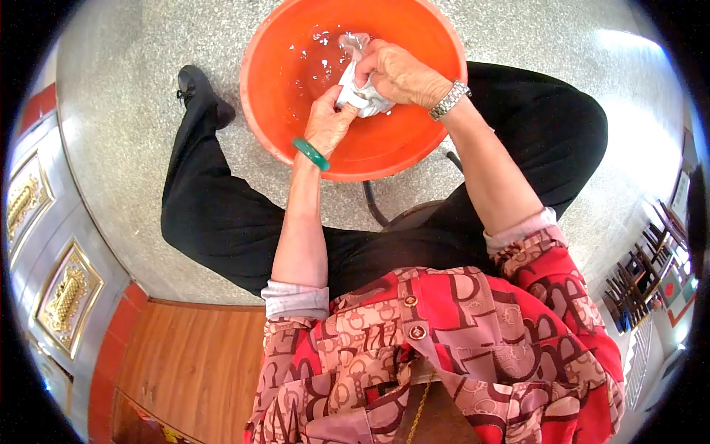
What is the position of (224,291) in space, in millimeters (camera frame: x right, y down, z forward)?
(-642, 340, 945)

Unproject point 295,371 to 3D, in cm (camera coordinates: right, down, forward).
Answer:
(-5.0, 12.5, 15.5)

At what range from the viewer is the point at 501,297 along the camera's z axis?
0.524 ft

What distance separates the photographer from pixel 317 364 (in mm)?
170

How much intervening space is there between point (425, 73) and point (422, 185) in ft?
1.61

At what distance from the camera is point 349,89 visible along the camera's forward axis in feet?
0.89

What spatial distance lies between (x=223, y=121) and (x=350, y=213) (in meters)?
0.46

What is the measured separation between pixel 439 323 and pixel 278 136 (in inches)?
14.71

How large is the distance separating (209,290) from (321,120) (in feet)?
3.48

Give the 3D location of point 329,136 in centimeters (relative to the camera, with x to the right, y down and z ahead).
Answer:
(-3.4, -10.7, 27.4)

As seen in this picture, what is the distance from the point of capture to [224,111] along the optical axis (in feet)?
1.49

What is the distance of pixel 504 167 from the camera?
7.60 inches

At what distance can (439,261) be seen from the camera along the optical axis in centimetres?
28.7

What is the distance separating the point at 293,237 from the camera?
0.28m

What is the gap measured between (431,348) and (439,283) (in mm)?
67

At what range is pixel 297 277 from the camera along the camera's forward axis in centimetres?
27.3

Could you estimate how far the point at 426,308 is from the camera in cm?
17.2
